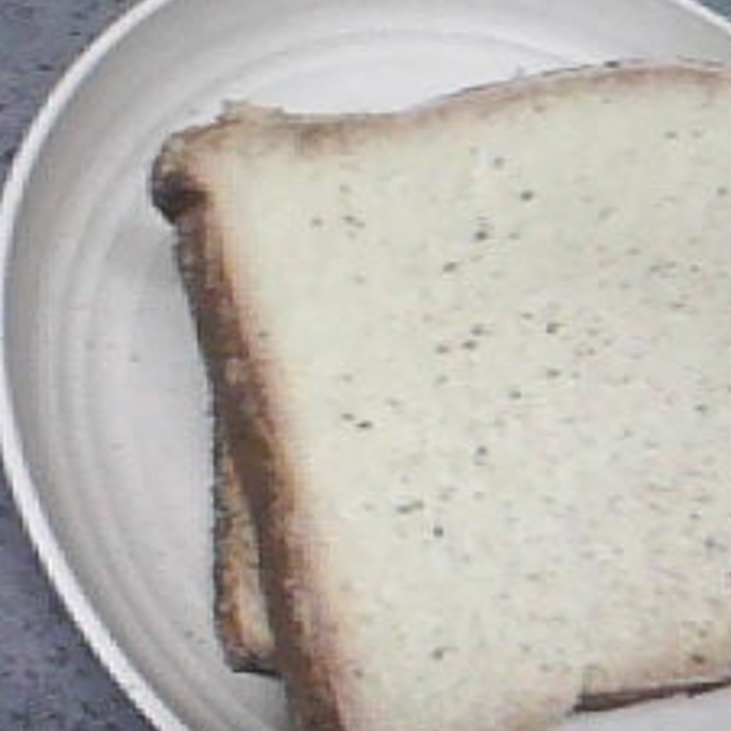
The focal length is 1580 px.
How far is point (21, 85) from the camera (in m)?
0.32
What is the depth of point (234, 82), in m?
0.32
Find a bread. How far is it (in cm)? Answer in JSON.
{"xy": [590, 350], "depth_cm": 26.5}
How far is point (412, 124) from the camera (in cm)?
26.5
